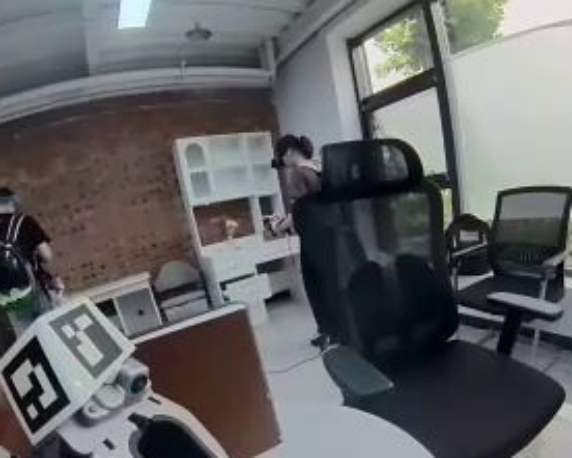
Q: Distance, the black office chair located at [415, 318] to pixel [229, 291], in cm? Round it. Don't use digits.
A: Two hundred sixteen centimetres
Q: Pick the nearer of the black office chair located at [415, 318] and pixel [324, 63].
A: The black office chair located at [415, 318]
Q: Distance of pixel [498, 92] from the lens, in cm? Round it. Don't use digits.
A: One hundred ninety-four centimetres
